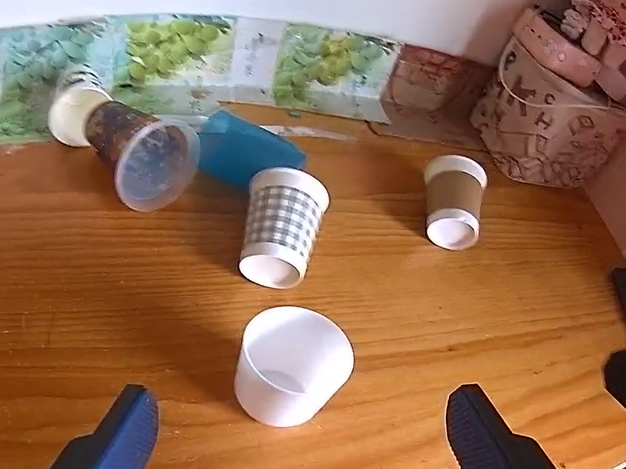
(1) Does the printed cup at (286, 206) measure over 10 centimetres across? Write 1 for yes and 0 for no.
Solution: 0
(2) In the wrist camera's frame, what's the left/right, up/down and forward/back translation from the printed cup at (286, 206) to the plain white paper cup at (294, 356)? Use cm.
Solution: Right: 0.7 centimetres, down: 10.5 centimetres and back: 9.6 centimetres
